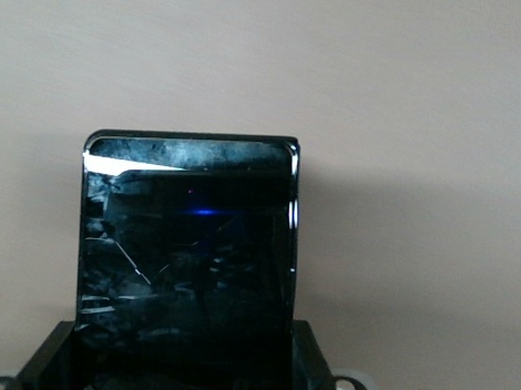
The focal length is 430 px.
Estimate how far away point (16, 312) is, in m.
0.202
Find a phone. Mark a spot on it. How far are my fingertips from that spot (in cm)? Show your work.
Where the fingertips would meet: pixel (182, 337), depth ≈ 16.4 cm
Phone: pixel (187, 248), depth ≈ 13.2 cm
Ahead = object depth - fingertip depth = 13.2 - 16.4 = -3.2 cm
Right of the fingertips ≈ 0.4 cm
Down from the fingertips ≈ -4.0 cm
Straight-line distance = √(ahead² + right² + down²) = √((-3.2)² + 0.4² + (-4.0)²) = 5.1 cm
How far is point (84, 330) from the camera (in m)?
0.131
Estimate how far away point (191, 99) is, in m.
0.189
